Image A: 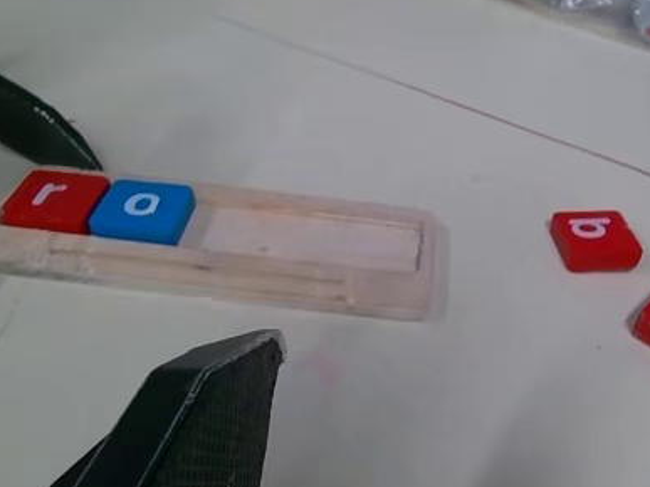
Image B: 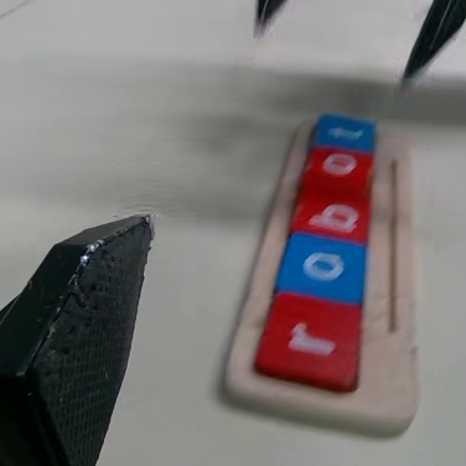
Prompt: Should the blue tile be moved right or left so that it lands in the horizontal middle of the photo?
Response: left

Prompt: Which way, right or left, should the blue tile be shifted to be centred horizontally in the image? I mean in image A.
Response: right

